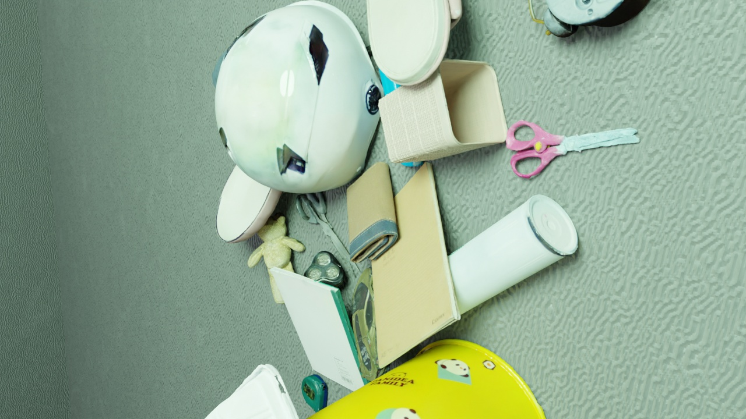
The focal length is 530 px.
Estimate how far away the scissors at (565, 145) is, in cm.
52.4
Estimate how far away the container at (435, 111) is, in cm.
59.5
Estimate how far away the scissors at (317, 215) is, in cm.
84.0
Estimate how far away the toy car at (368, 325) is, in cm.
73.6
